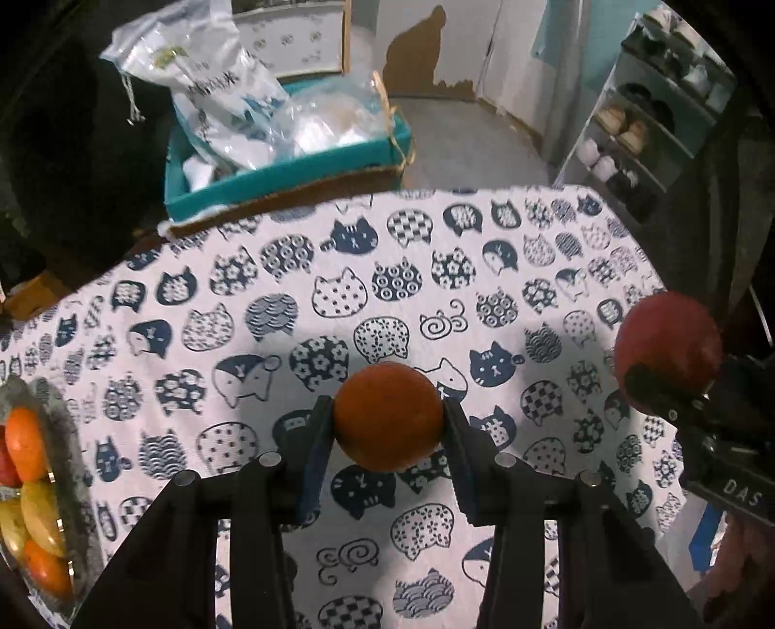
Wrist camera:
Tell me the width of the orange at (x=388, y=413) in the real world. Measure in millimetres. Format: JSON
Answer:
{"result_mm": 41}
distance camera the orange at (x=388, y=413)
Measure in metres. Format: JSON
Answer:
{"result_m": 0.098}
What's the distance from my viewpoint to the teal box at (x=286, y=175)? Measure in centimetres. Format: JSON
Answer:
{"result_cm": 32.4}
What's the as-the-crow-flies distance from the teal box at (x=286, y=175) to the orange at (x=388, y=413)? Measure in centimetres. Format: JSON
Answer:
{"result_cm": 33.8}
